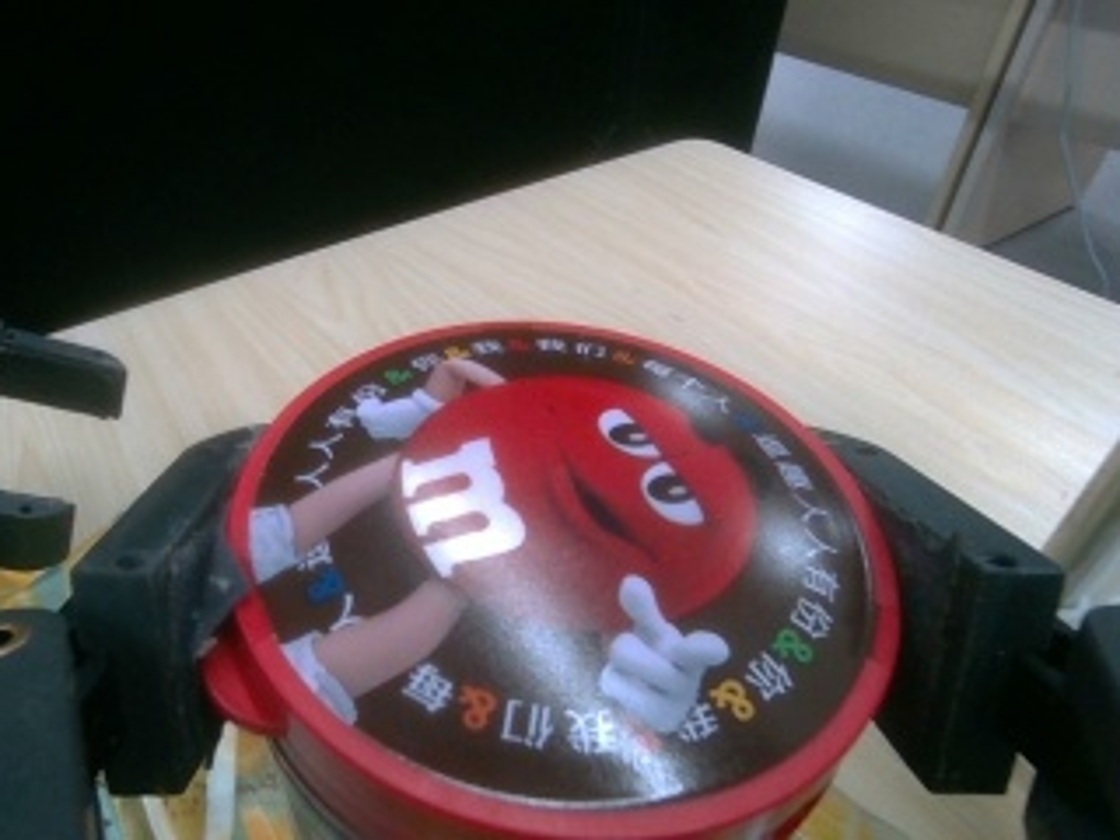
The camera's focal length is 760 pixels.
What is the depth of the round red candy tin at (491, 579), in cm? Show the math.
True size ~ 6.2 cm
Edges: (255, 576), (895, 586)
Apparent size = sqrt((895 - 255)**2 + (586 - 576)**2) = 640 px
Distance = focal length * true size / apparent size = 760 * 6.2 / 640 = 7.4 cm
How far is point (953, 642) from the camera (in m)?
0.069
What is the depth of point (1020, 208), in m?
1.663
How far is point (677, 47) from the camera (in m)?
1.238
